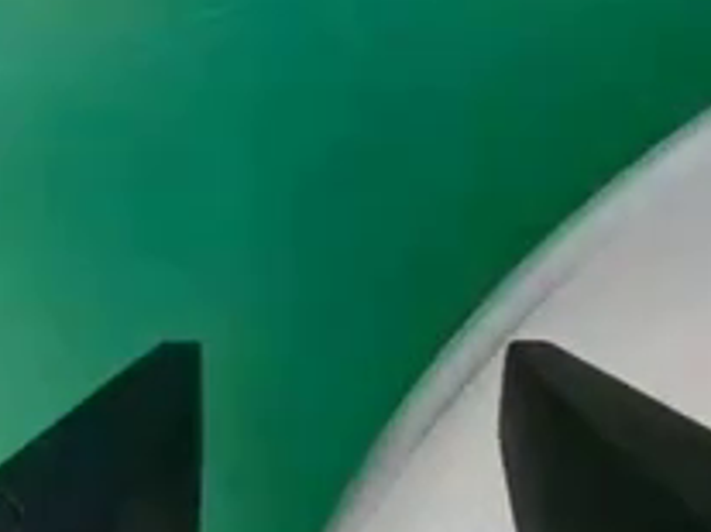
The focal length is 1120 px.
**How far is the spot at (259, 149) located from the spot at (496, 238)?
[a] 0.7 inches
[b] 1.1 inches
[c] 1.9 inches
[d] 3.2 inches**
b

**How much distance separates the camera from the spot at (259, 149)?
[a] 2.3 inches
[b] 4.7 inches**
b

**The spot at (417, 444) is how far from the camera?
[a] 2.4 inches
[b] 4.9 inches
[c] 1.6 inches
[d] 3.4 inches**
b

